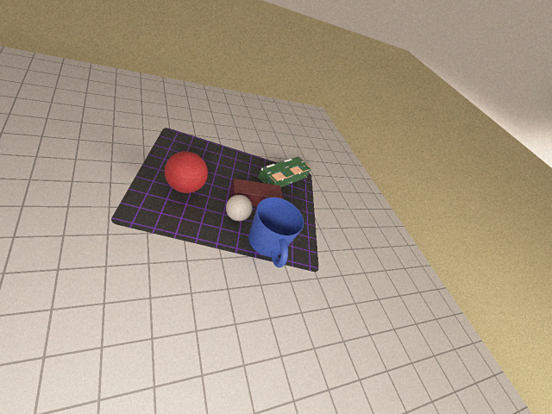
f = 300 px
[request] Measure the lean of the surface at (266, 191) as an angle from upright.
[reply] ~90 deg.
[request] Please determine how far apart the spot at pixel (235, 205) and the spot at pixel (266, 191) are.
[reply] ~81 mm.
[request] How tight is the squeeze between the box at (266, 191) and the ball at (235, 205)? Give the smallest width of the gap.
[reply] ~7 mm.
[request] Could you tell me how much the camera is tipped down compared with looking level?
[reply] ~42 deg.
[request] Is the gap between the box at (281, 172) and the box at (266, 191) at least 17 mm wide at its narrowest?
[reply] No.
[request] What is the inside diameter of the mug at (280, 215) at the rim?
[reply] ~73 mm.
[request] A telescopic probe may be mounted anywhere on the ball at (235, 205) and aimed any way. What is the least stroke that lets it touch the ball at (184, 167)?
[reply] ~47 mm.
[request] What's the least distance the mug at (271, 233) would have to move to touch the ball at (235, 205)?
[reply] ~11 mm.
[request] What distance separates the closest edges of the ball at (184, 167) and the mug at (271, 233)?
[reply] ~98 mm.
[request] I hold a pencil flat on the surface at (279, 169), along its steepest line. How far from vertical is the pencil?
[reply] ~90 deg.
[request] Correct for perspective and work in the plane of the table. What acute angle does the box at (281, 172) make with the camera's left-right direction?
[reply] ~43 deg.
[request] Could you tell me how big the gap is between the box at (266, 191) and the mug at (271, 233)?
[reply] ~38 mm.
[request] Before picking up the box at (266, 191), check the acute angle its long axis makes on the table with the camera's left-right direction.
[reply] ~10 deg.
